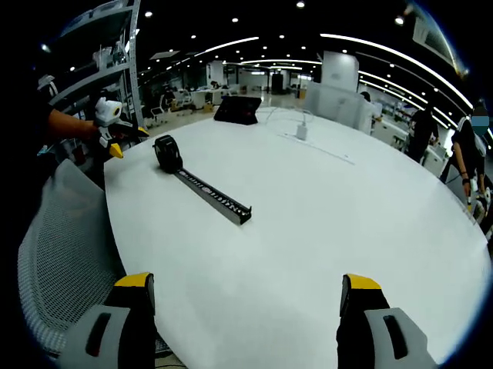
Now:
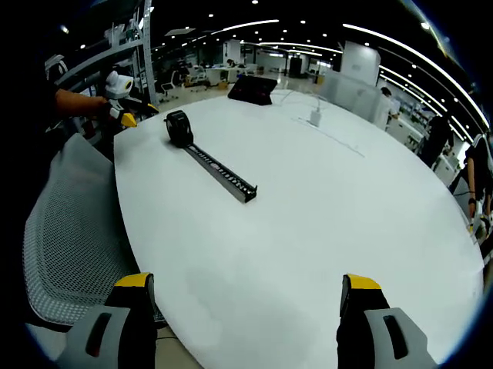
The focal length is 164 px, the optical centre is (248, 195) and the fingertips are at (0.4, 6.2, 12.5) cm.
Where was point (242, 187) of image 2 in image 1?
[236, 210]
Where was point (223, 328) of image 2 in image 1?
[223, 337]
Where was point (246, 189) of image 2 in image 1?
[240, 211]
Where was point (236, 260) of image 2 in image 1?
[235, 276]
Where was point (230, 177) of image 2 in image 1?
[223, 200]
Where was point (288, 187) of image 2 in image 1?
[282, 204]
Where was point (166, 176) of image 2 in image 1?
[158, 202]
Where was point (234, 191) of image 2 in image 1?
[228, 214]
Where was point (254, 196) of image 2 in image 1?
[249, 217]
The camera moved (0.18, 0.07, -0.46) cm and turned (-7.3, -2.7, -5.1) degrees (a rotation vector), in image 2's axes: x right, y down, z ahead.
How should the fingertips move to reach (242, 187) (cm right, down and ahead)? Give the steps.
In image 1: (236, 210)
Lens distortion: small
Without the rotation = (236, 210) rotated by (7.3, 2.7, 5.1) degrees = (243, 188)
Parallax in x = 243 - 242 = 1 px, too small to triangulate
Depth ≈ 26.3 cm
Right of the camera = (x - centre x) * depth / focal length = (242 - 248) * 26.3 / 164 = -1.0 cm
Down from the camera = (y - centre y) * depth / focal length = (187 - 195) * 26.3 / 164 = -1.3 cm
Offset = (right, down, depth) - fingertips = (-1.0, -1.3, 26.3) - (0.4, 6.2, 12.5) = (-1.4, -7.5, 13.8) cm
Between the fingers? no
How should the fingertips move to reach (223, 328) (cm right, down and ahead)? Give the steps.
In image 1: (223, 337)
Lens distortion: too large to triangulate
Depth ≈ 13.6 cm
Right of the camera ≈ -2.9 cm
Down from the camera ≈ 14.9 cm
Offset = (right, down, depth) - fingertips = (-2.9, 14.9, 13.6) - (0.4, 6.2, 12.5) = (-3.3, 8.7, 1.1) cm
Between the fingers? no
